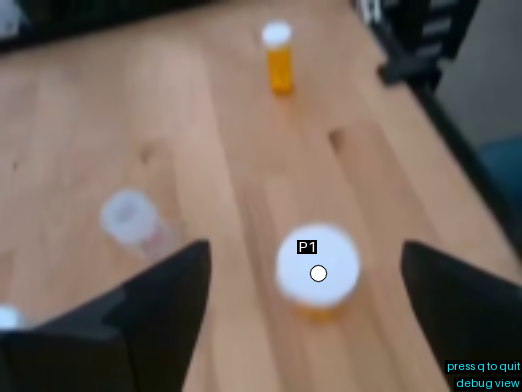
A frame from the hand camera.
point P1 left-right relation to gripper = right
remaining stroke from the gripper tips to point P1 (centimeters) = 6
